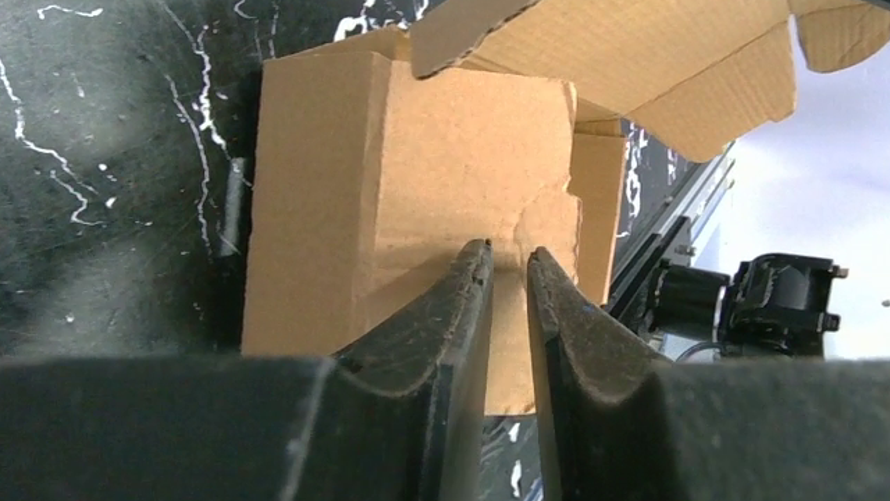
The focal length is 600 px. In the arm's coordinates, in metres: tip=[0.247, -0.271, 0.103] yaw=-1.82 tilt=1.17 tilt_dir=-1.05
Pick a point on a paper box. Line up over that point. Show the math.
Paper box: at (410, 166)
Going straight down, the gripper lands at: (506, 254)
Gap right in the picture ~ -0.016 m
Gap up in the picture ~ 0.023 m
Picture right, in the arm's axes = (cos(yaw), sin(yaw)) = (cos(-1.82), sin(-1.82)) = (-0.247, -0.969)
Picture up, in the arm's axes = (-sin(yaw), cos(yaw)) = (0.969, -0.247)
Move = gap right * picture right + gap up * picture up = -0.016 * (-0.247, -0.969) + 0.023 * (0.969, -0.247) = (0.026, 0.010) m
Goal = tip + move = (0.247, -0.271) + (0.026, 0.010) = (0.273, -0.261) m
Length of the move = sqrt(0.026**2 + 0.010**2) = 0.028 m
Lined up before the move (within 0.02 m)? 0.028 >= 0.02, so no
